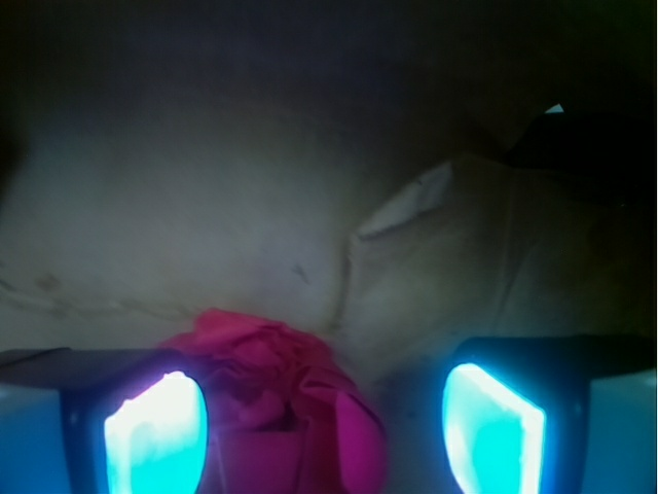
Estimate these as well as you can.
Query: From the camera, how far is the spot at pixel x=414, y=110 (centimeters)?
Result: Looks like 10.2 cm.
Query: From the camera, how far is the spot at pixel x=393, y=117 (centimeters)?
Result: Looks like 10.2 cm.
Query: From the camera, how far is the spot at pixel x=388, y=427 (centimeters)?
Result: Looks like 11.1 cm.
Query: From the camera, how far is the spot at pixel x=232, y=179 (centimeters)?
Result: Looks like 9.8 cm.
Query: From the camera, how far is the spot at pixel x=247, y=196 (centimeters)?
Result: Looks like 9.9 cm.
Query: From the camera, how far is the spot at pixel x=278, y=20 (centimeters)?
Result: Looks like 8.2 cm.
